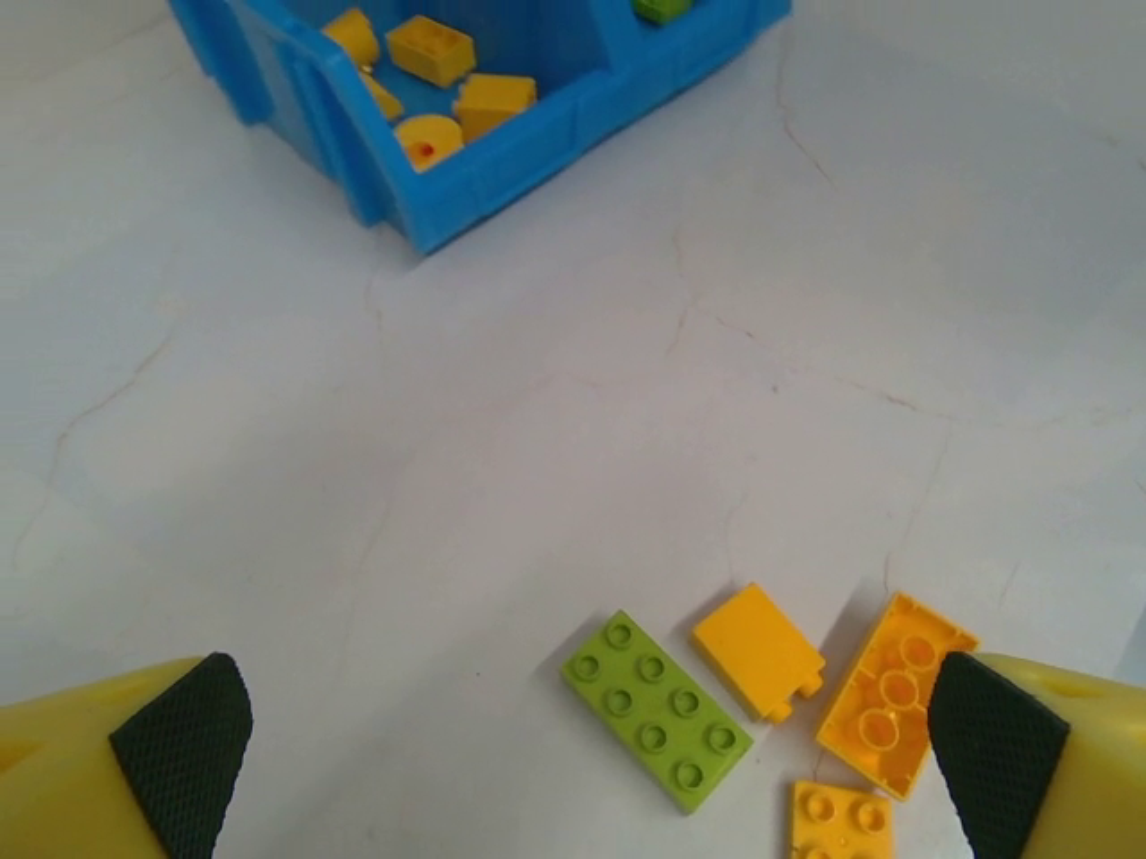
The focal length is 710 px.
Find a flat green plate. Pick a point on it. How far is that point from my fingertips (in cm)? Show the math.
Where the fingertips would meet: pixel (585, 690), depth ≈ 9.4 cm
Flat green plate: pixel (656, 709), depth ≈ 23.8 cm
Forward = object depth - fingertip depth = 23.8 - 9.4 = 14.4 cm
Right of the fingertips ≈ 2.6 cm
Down from the fingertips ≈ 6.0 cm
Straight-line distance = √(forward² + right² + down²) = √(14.4² + 2.6² + 6.0²) = 15.8 cm
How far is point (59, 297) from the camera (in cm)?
37.7
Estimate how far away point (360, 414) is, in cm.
33.0
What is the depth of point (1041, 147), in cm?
41.5
